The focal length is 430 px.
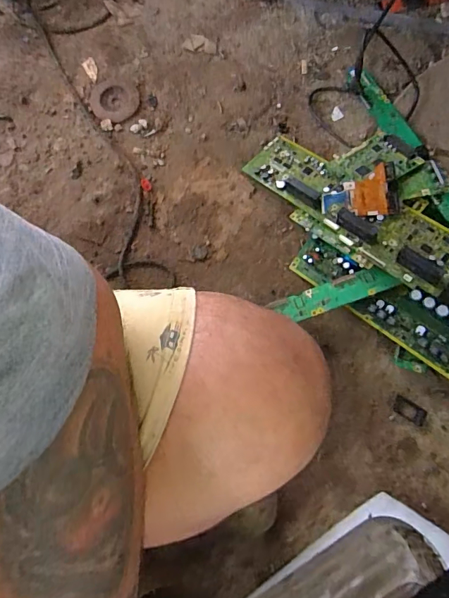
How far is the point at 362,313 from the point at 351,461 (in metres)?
0.214

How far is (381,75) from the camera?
0.784 m

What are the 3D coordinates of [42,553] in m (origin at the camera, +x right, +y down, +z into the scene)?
(-0.066, 0.088, 0.174)

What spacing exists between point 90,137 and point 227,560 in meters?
0.696

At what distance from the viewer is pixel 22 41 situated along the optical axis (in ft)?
2.497

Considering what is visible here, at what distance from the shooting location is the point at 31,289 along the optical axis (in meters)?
0.158

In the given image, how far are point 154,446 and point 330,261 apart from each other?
543 millimetres

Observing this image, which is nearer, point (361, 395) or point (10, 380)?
point (10, 380)

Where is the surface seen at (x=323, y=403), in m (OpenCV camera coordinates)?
(0.054, 0.054, 0.255)

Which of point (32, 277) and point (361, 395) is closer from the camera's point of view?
point (32, 277)

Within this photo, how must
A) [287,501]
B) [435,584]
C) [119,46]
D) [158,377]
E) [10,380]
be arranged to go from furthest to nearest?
[119,46] > [287,501] > [435,584] > [158,377] > [10,380]

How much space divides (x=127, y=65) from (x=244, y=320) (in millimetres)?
723

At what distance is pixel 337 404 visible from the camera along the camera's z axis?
711 millimetres

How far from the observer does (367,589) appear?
0.387 metres

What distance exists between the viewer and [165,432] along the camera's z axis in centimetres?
23.6

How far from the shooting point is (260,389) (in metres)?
0.231

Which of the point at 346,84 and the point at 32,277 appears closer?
the point at 32,277

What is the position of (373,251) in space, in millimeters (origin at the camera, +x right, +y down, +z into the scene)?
(224, -79, 647)

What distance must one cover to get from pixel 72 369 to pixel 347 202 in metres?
0.576

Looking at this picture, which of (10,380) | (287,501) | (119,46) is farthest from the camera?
(119,46)

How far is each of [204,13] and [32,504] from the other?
0.916m

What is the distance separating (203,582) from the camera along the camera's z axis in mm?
638

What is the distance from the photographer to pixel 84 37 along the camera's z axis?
29.92 inches
